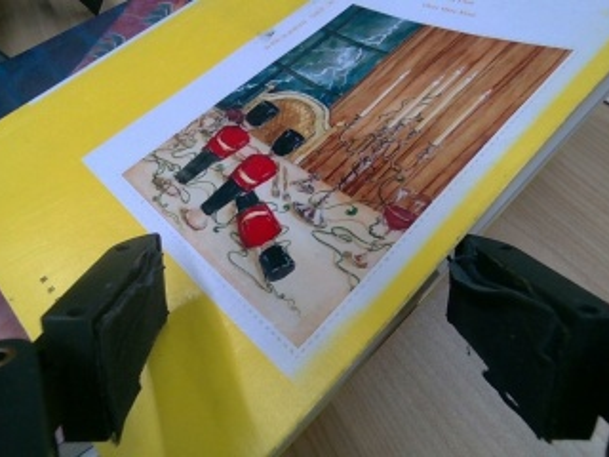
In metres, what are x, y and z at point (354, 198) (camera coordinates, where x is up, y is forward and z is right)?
(0.007, 0.102, 0.012)

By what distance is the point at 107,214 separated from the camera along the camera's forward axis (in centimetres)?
10.6

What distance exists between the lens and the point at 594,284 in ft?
0.572

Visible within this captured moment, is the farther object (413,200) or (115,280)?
(413,200)

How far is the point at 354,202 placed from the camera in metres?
0.102

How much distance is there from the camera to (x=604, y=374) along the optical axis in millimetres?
67

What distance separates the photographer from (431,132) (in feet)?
0.377

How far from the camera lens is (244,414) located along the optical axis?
79 mm

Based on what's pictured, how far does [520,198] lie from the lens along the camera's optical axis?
7.65 inches

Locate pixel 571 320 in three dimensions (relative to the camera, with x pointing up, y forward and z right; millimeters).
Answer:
(-14, 65, 40)

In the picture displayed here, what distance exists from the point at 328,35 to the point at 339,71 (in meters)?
0.027

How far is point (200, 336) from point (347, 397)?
8.6 centimetres

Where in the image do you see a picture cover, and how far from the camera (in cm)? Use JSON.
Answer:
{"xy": [288, 181], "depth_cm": 11.1}

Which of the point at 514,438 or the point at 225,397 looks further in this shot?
the point at 514,438

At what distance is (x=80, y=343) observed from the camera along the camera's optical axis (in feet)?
0.193

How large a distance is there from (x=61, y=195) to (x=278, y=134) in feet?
0.213

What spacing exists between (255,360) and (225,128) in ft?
0.248

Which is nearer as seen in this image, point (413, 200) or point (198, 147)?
point (413, 200)
